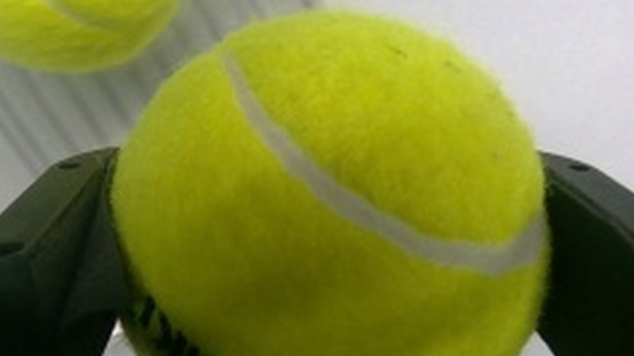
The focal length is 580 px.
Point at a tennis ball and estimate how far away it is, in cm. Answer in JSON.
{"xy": [330, 178], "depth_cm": 7.4}
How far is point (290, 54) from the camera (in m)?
0.08
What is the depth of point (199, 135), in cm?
8.0
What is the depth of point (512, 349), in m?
0.08
